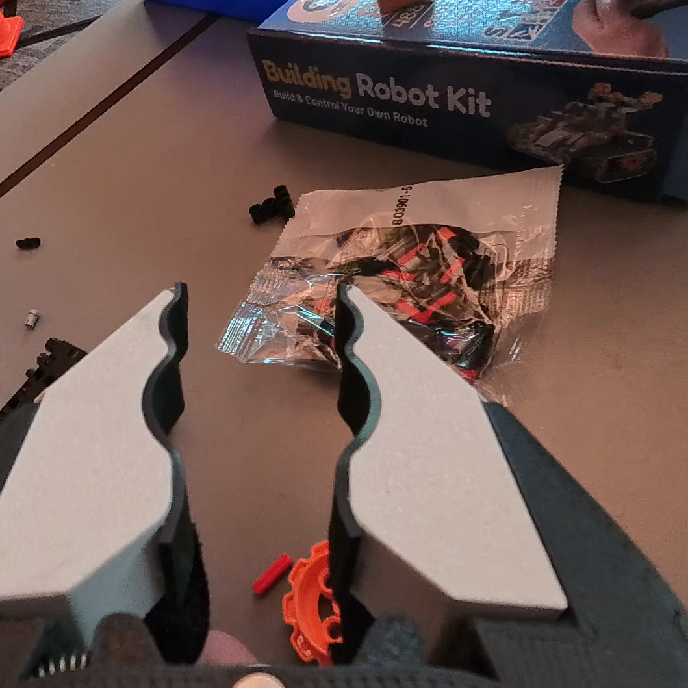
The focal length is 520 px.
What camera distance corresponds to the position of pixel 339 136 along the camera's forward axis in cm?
31.9

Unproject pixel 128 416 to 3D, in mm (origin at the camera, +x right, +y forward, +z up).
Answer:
(-38, 84, -12)

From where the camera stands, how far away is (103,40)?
48.9 centimetres

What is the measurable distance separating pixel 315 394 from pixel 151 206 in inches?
7.17

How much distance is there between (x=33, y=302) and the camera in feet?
0.934

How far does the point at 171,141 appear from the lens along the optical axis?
0.353 metres

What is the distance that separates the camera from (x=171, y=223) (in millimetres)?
302

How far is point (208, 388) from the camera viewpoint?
22.9 cm

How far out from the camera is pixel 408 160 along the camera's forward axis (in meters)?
0.294

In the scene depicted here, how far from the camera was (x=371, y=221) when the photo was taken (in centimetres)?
25.7

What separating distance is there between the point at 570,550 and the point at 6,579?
71 millimetres

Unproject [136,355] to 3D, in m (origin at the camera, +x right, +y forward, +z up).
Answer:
(-0.043, 0.099, -0.002)

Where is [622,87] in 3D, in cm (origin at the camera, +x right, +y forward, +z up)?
(9.8, 21.3, 9.5)

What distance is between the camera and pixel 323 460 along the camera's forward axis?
202 mm
